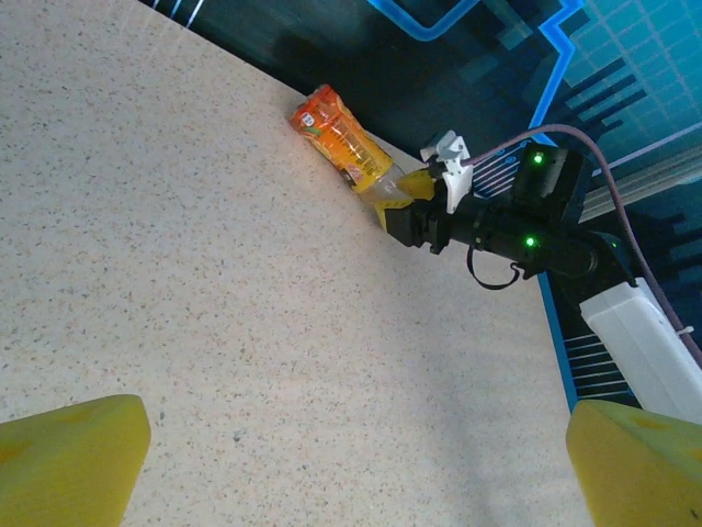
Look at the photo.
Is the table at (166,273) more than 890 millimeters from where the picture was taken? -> No
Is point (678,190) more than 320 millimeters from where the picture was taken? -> Yes
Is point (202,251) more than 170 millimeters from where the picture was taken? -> Yes
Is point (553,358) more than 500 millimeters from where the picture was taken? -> Yes
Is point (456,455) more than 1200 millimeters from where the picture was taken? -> No
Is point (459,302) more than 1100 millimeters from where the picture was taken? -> No
